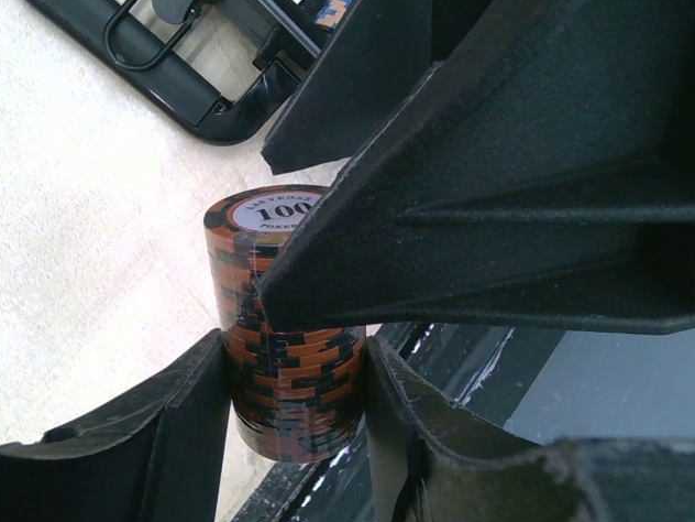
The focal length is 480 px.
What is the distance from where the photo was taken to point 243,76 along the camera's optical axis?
259mm

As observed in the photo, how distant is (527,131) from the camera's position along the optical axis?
7.2cm

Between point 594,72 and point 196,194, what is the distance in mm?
224

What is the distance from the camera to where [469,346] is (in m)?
0.36

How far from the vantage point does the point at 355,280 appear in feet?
0.28

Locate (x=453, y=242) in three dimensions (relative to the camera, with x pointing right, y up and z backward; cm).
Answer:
(1.8, 0.3, -8.2)

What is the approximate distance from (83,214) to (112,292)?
4.3 centimetres

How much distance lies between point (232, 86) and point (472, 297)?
0.22 metres

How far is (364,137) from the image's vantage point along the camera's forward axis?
0.503ft

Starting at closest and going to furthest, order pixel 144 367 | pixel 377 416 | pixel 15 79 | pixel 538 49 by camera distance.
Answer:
pixel 538 49
pixel 377 416
pixel 15 79
pixel 144 367

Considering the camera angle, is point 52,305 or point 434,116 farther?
point 52,305

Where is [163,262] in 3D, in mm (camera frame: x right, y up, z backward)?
(-101, -1, -254)

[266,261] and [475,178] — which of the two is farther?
[266,261]

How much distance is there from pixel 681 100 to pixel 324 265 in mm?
59

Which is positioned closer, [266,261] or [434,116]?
[434,116]

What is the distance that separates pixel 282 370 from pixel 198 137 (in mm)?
172

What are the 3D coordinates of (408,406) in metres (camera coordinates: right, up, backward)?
(0.011, -0.027, -0.088)

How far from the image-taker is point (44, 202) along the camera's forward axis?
224 mm

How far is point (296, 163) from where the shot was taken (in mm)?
155

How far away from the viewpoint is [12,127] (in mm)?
215

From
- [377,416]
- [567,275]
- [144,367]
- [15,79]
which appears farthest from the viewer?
[144,367]

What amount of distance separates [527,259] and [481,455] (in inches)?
1.48

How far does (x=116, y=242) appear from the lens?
242 mm
